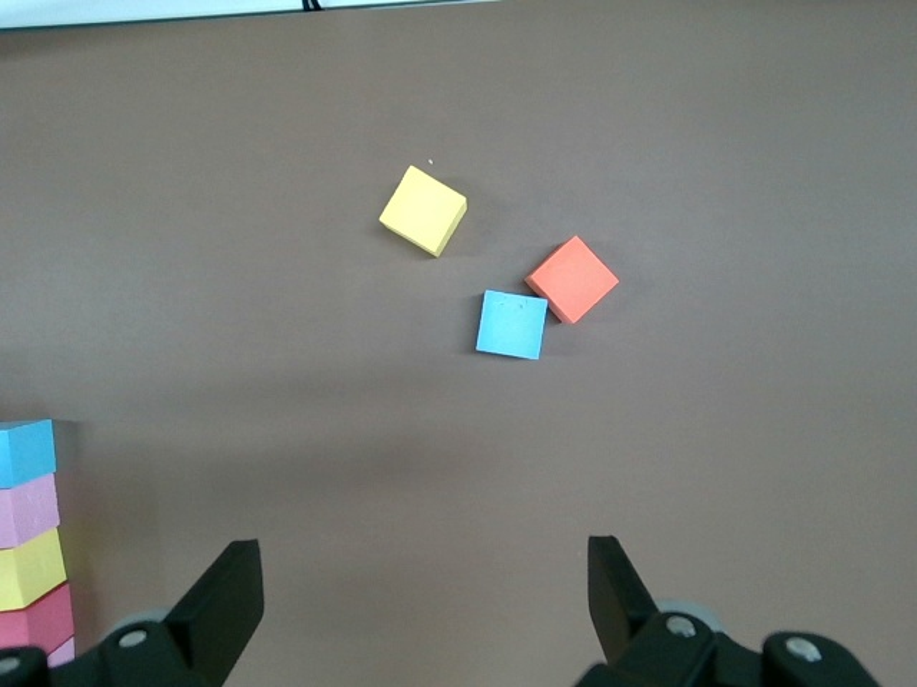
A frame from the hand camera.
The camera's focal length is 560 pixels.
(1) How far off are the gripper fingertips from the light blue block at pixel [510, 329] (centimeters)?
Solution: roughly 38.1 centimeters
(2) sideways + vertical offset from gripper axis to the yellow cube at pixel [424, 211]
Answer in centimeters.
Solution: left: 2.1 centimeters / up: 14.4 centimeters
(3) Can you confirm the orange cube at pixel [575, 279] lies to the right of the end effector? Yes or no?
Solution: yes
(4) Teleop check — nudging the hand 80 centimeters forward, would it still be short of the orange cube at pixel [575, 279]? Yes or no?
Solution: no
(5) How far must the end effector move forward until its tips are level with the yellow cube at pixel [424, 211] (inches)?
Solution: roughly 14.9 inches
